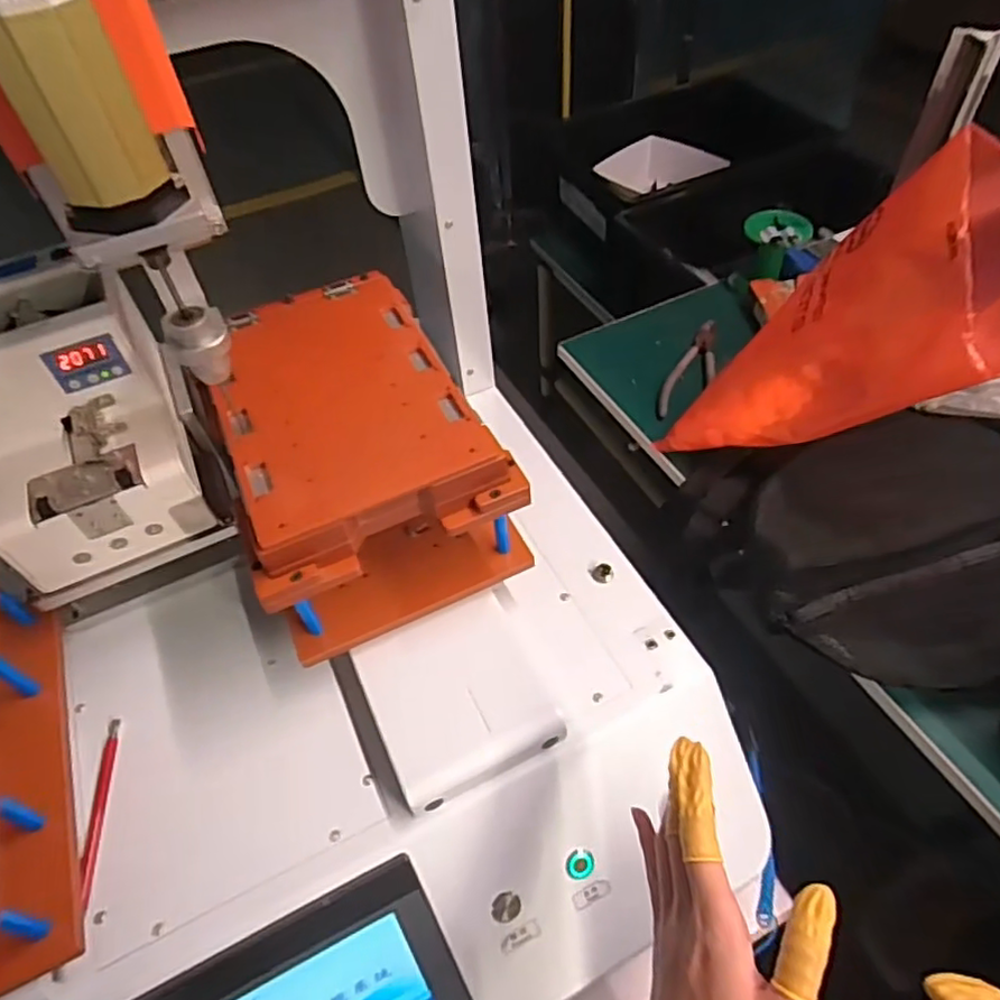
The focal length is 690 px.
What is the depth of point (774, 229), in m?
0.739
